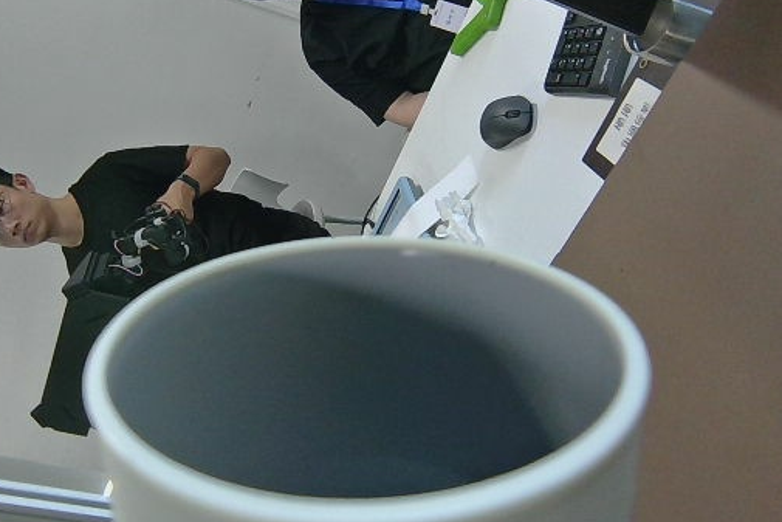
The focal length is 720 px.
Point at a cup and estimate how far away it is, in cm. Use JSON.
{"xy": [349, 405], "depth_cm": 14.7}
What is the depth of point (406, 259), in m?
0.144
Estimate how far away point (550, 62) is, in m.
0.940
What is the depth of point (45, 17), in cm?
239.1
